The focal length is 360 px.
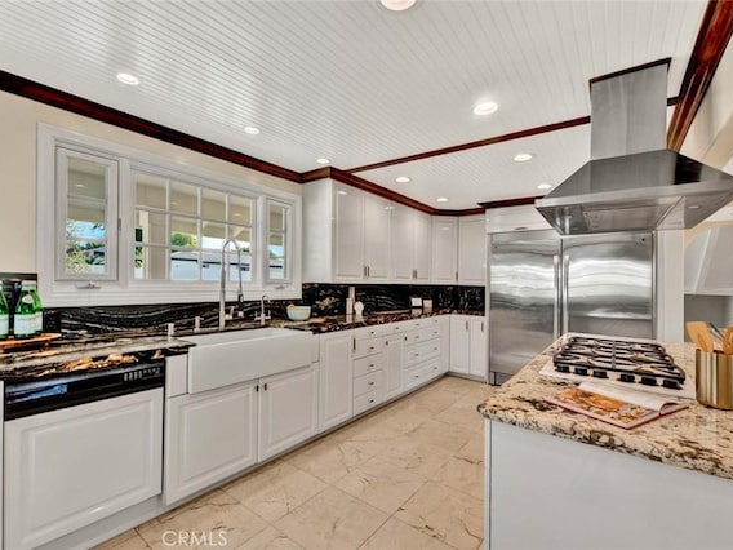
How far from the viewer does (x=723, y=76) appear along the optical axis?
61.6 inches

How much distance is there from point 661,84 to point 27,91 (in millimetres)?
3288

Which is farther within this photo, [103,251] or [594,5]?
[103,251]

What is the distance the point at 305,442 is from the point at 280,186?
227cm

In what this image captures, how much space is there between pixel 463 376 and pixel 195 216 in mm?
3763

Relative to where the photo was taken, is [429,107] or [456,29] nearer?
[456,29]

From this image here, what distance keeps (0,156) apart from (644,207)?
3328 mm

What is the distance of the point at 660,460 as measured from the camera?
0.86 metres

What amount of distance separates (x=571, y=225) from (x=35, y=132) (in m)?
3.23

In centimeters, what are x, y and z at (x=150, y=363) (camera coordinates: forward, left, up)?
(183, 111, -46)

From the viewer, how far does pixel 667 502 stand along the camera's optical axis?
888 millimetres

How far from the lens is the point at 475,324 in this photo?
4.63m

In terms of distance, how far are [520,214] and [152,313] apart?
4.02 metres

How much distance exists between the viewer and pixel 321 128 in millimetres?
2491

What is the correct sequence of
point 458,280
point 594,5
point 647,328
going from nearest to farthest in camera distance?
point 594,5
point 647,328
point 458,280

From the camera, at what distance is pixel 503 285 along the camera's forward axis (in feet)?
14.3

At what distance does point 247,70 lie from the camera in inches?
71.4

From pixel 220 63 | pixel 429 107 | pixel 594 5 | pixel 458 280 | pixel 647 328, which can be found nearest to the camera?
pixel 594 5

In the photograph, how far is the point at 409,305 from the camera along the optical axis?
525cm

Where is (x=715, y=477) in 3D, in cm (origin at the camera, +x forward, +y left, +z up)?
(84, -83, -48)

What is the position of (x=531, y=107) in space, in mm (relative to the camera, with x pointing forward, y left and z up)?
(2125, -985, 999)

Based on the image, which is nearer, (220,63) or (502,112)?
(220,63)

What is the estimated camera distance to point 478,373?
4.60 metres
